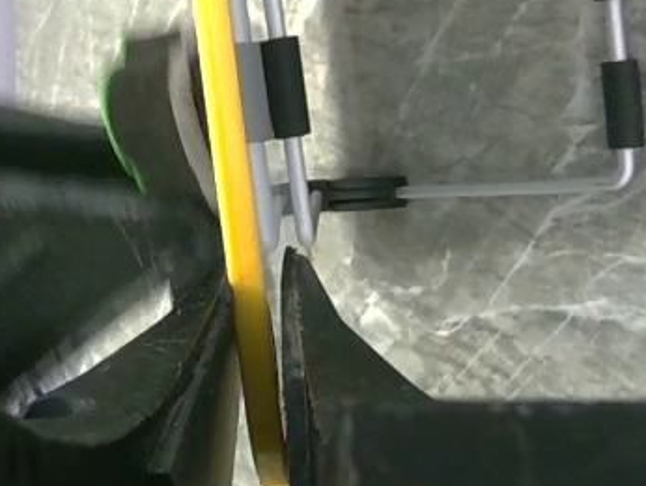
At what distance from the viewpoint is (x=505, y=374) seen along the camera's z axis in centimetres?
28.3

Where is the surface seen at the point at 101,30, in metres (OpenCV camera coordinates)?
(-0.162, -0.154, 0.517)

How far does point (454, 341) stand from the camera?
30.0cm

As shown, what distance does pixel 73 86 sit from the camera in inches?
22.88

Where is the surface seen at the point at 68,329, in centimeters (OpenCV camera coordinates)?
(-5.6, 1.9, 16.0)

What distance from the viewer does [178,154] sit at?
5.38 inches

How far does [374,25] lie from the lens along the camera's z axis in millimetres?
300

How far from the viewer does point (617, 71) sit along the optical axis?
0.22 meters

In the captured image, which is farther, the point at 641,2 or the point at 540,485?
the point at 641,2

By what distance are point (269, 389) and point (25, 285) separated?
0.300 feet

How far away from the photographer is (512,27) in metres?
0.25

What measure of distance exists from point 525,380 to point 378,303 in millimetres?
79

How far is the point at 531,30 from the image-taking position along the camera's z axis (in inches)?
9.58

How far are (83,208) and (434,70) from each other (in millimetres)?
174

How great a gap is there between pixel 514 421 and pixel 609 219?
21.8 centimetres

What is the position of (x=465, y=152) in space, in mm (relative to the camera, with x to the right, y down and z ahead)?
(53, -34, 276)

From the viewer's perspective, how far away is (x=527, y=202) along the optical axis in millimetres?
259

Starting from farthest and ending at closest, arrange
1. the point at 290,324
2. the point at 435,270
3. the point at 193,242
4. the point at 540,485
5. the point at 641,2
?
the point at 435,270, the point at 641,2, the point at 193,242, the point at 290,324, the point at 540,485

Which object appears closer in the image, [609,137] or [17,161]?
[17,161]

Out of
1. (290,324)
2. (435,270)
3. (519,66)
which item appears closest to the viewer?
(290,324)

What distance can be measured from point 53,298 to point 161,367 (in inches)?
3.05

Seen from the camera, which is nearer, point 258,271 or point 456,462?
point 456,462

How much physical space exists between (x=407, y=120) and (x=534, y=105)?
0.199 ft
